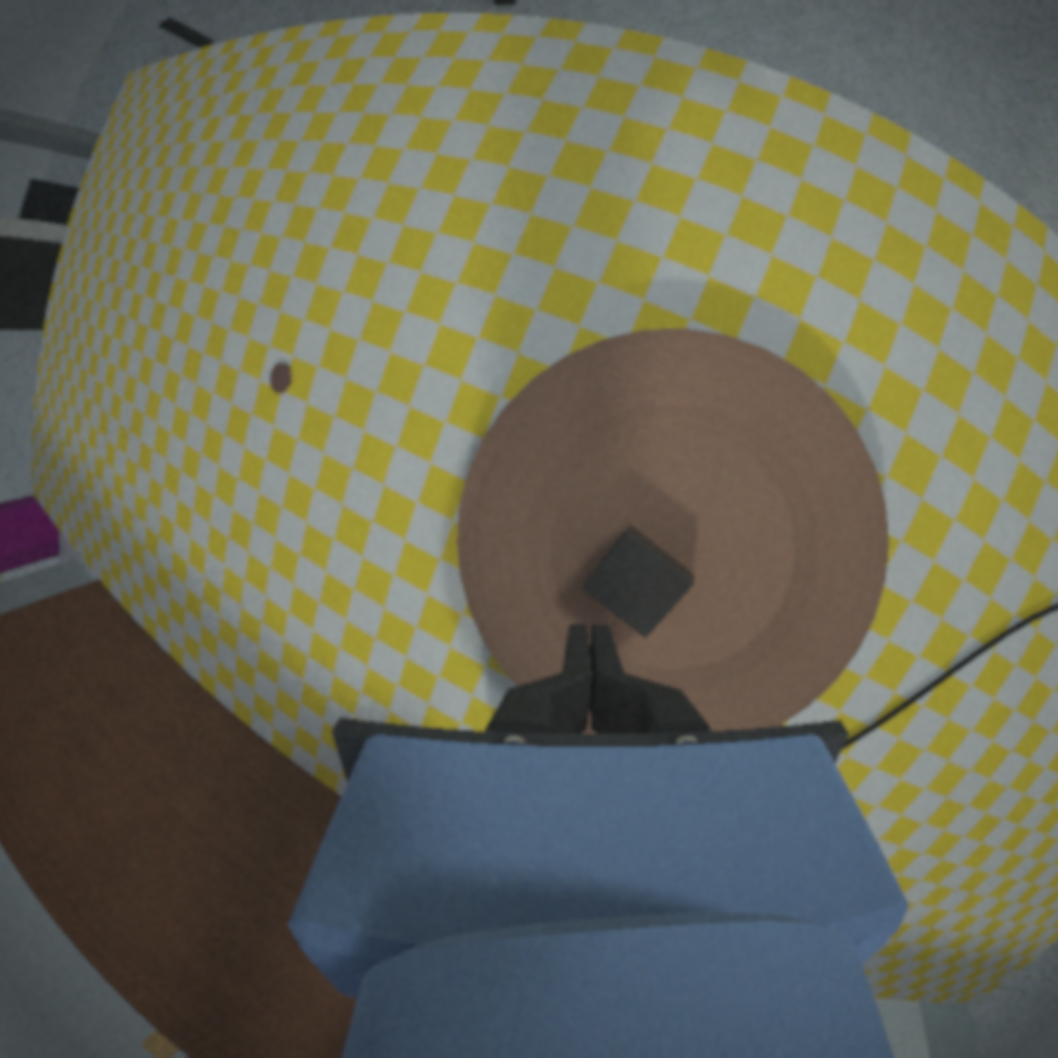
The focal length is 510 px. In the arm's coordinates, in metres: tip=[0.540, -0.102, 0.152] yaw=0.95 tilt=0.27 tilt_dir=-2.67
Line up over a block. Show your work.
Block: pixel (638, 583)
Going straight down, the gripper lands at: (627, 563)
Error right in the picture ≈ 0.006 m
Error up in the picture ≈ -0.009 m
Picture right, in the arm's axes = (cos(yaw), sin(yaw)) = (cos(0.95), sin(0.95)) = (0.582, 0.813)
Picture up, in the arm's axes = (-sin(yaw), cos(yaw)) = (-0.813, 0.582)
Move = error right × picture right + error up × picture up = 0.006 × (0.582, 0.813) + (-0.009) × (-0.813, 0.582) = (0.011, 0.000) m
Goal = tip + move = (0.540, -0.102) + (0.011, 0.000) = (0.551, -0.102) m
Length of the move = √(0.011² + 0.000²) = 0.011 m
Lined up before moving (within 0.02 m)? 0.011 < 0.02, so yes
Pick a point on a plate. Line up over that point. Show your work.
Plate: pixel (704, 494)
Going straight down, the gripper lands at: (627, 563)
Error right in the picture ≈ 0.035 m
Error up in the picture ≈ 0.032 m
Picture right, in the arm's axes = (cos(yaw), sin(yaw)) = (cos(0.95), sin(0.95)) = (0.582, 0.813)
Picture up, in the arm's axes = (-sin(yaw), cos(yaw)) = (-0.813, 0.582)
Move = error right × picture right + error up × picture up = 0.035 × (0.582, 0.813) + 0.032 × (-0.813, 0.582) = (-0.006, 0.047) m
Goal = tip + move = (0.540, -0.102) + (-0.006, 0.047) = (0.534, -0.055) m
Length of the move = √((-0.006)² + 0.047²) = 0.047 m
Lined up before moving (within 0.02 m)? 0.047 ≥ 0.02, so no
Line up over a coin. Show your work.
Coin: pixel (281, 378)
Going straight down, the gripper lands at: (627, 563)
Error right in the picture ≈ -0.226 m
Error up in the picture ≈ 0.096 m
Picture right, in the arm's axes = (cos(yaw), sin(yaw)) = (cos(0.95), sin(0.95)) = (0.582, 0.813)
Picture up, in the arm's axes = (-sin(yaw), cos(yaw)) = (-0.813, 0.582)
Move = error right × picture right + error up × picture up = -0.226 × (0.582, 0.813) + 0.096 × (-0.813, 0.582) = (-0.210, -0.128) m
Goal = tip + move = (0.540, -0.102) + (-0.210, -0.128) = (0.330, -0.230) m
Length of the move = √((-0.210)² + (-0.128)²) = 0.246 m
Lined up before moving (within 0.02 m)? 0.246 ≥ 0.02, so no
